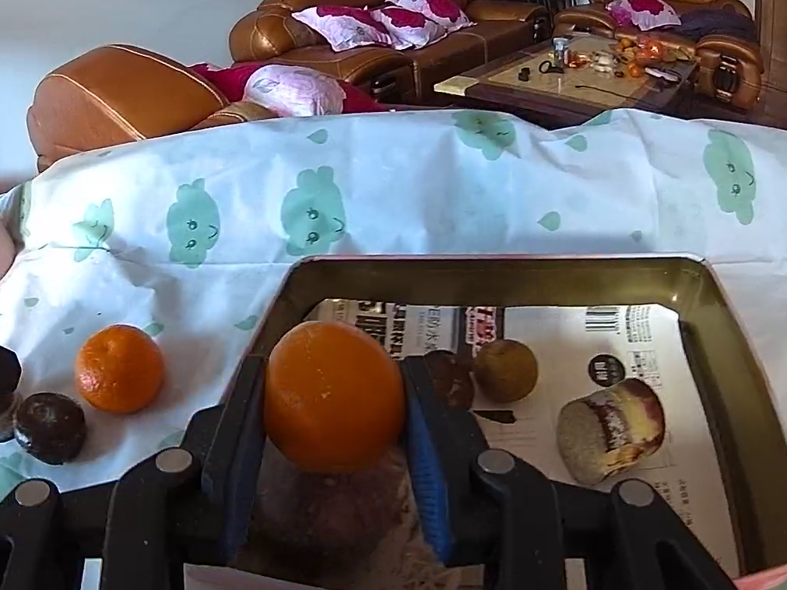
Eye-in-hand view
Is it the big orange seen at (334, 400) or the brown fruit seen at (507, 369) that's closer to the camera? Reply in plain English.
Looking at the big orange seen at (334, 400) and the brown fruit seen at (507, 369), the camera sits closer to the big orange.
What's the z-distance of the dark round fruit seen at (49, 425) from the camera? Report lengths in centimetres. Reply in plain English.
The dark round fruit seen at (49, 425) is at a depth of 19.1cm.
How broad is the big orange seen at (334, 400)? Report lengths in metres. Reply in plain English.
The big orange seen at (334, 400) has a width of 0.031m.
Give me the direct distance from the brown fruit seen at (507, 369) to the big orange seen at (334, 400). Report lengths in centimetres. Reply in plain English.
distance from the brown fruit seen at (507, 369) to the big orange seen at (334, 400) is roughly 10.8cm
